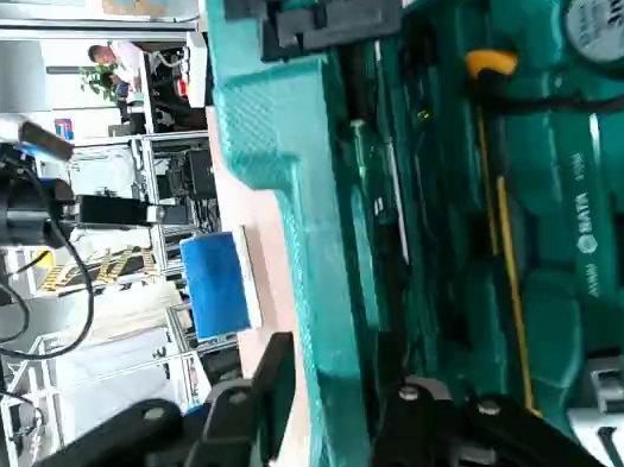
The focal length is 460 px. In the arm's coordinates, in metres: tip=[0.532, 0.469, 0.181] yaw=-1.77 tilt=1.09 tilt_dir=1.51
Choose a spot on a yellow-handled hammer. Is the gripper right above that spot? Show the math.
Yellow-handled hammer: at (503, 190)
Spot straight below the gripper: (611, 267)
Offset right in the picture ≈ -0.074 m
Offset up in the picture ≈ 0.023 m
Picture right, in the arm's axes = (cos(yaw), sin(yaw)) = (cos(-1.77), sin(-1.77)) = (-0.198, -0.980)
Picture up, in the arm's axes = (-sin(yaw), cos(yaw)) = (0.980, -0.198)
Move = offset right × picture right + offset up × picture up = -0.074 × (-0.198, -0.980) + 0.023 × (0.980, -0.198) = (0.037, 0.068) m
New position = tip + move = (0.532, 0.469) + (0.037, 0.068) = (0.569, 0.537) m
Distance to move = √(0.037² + 0.068²) = 0.077 m
Lined up (within 0.02 m)? 0.077 ≥ 0.02, so no
